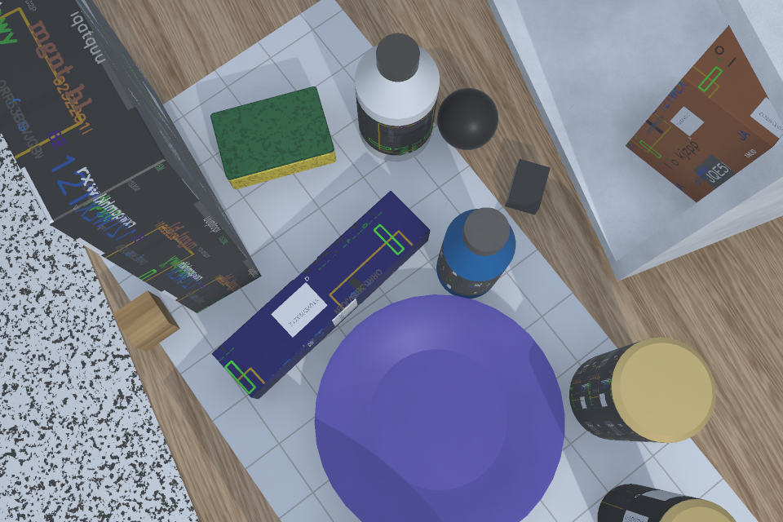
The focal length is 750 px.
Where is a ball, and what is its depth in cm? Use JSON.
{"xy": [467, 119], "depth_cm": 58.9}
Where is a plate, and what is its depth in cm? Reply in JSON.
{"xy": [440, 415], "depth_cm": 58.2}
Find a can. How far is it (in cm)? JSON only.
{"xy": [644, 392], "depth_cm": 47.1}
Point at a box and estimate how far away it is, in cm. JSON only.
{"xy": [710, 122], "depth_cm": 51.6}
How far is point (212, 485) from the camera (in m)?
0.57
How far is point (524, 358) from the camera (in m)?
0.58
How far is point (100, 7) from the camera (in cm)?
66.1
